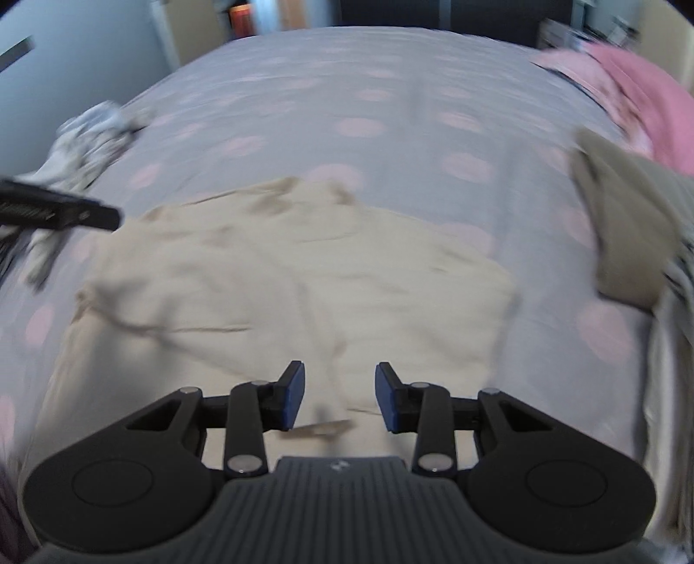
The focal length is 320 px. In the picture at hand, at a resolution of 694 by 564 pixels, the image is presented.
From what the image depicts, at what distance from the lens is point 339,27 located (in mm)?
1057

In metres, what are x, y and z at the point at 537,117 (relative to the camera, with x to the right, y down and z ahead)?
(0.390, -0.349, 0.491)

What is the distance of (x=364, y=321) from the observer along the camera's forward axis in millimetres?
274

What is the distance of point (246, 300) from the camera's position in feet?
0.96

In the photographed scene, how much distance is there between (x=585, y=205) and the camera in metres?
0.34

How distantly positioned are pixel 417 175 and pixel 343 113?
22.2 cm

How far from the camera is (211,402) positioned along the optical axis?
86mm

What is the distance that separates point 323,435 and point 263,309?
0.408ft

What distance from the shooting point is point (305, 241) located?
1.083ft

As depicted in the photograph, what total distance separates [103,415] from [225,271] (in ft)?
0.64

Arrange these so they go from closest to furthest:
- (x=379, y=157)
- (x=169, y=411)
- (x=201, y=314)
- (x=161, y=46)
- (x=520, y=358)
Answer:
1. (x=169, y=411)
2. (x=520, y=358)
3. (x=201, y=314)
4. (x=379, y=157)
5. (x=161, y=46)

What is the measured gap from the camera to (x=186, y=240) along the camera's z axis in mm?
335

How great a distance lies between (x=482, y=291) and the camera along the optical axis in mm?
279

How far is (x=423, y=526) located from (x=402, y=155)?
44.0cm

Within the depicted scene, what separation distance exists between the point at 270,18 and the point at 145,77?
2043 mm

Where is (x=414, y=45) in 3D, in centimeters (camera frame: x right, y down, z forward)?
(23.1, -78.9, 80.0)

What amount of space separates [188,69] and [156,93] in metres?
0.25

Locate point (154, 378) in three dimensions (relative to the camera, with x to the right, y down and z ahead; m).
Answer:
(-0.167, 0.077, 0.248)

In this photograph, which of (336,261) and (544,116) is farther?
(544,116)

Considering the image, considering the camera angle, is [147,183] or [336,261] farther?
[147,183]

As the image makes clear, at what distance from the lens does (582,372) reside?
0.22 meters

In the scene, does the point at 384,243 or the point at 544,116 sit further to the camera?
the point at 544,116

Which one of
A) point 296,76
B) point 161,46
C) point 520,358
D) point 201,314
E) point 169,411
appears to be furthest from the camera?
point 161,46
